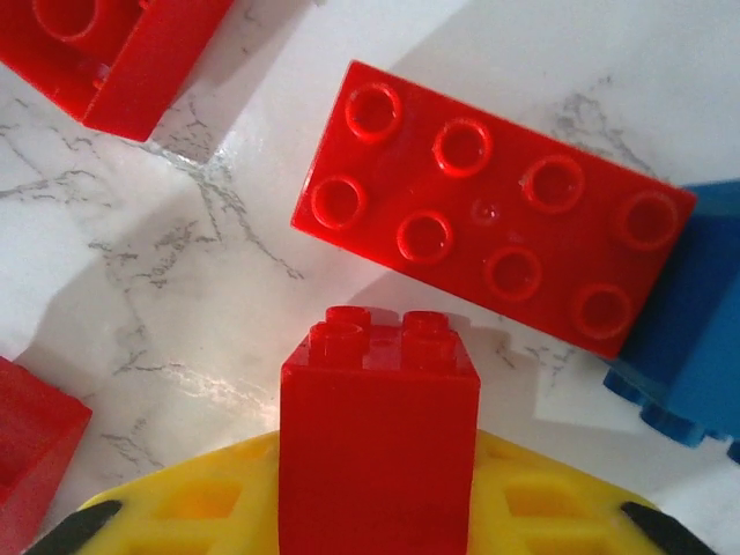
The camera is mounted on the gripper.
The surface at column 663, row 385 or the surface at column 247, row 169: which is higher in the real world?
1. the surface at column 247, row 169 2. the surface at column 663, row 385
2
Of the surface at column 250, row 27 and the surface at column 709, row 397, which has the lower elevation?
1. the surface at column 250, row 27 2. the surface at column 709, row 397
1
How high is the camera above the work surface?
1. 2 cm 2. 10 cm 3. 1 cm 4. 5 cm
2
